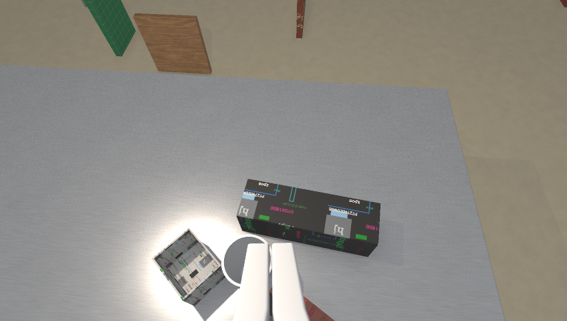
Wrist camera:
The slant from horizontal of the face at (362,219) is 0 deg.
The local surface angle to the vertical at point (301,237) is 0 deg.
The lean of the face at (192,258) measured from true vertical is 90 deg.
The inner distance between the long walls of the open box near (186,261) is 6.1 cm.
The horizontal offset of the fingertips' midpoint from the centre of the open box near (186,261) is 15.8 cm.
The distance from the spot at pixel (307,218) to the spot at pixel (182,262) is 21.7 cm.
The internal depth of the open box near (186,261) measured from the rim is 6.0 cm.
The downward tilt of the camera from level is 58 deg.
